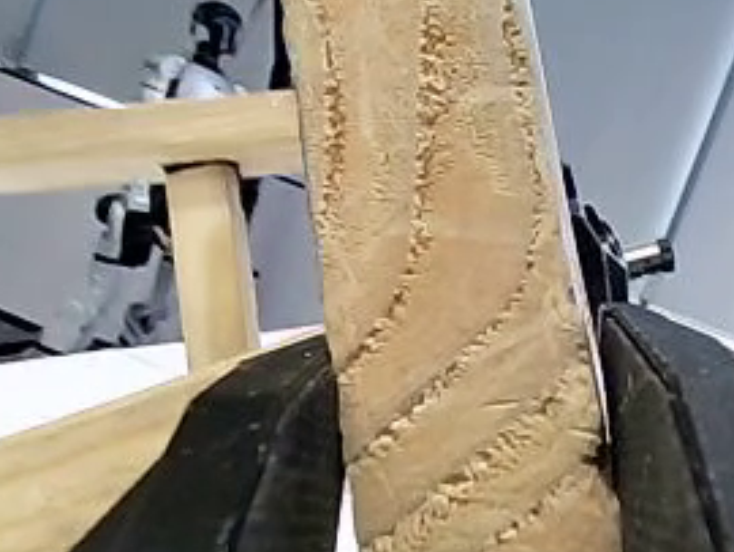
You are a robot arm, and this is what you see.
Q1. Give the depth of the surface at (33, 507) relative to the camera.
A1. 12 cm

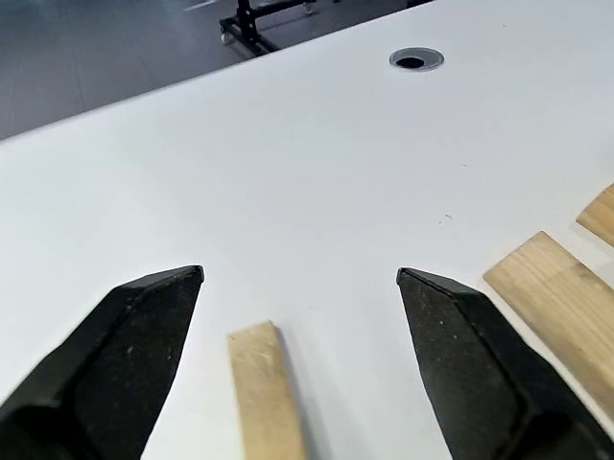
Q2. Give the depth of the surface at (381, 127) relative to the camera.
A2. 28 cm

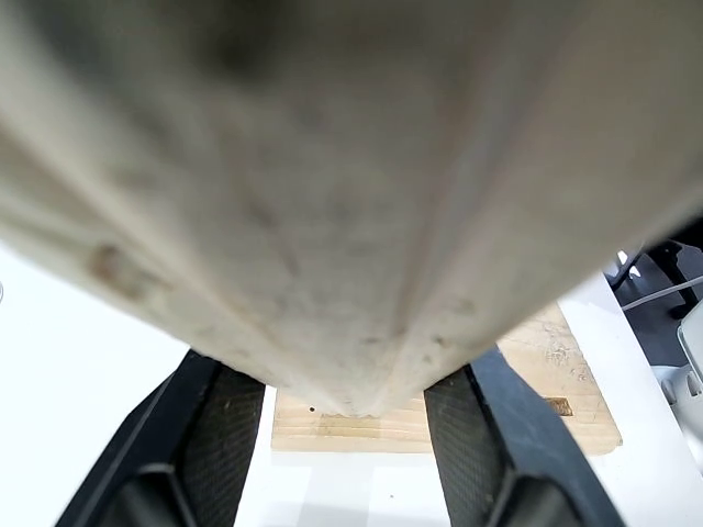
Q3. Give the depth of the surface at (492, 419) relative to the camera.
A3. 6 cm

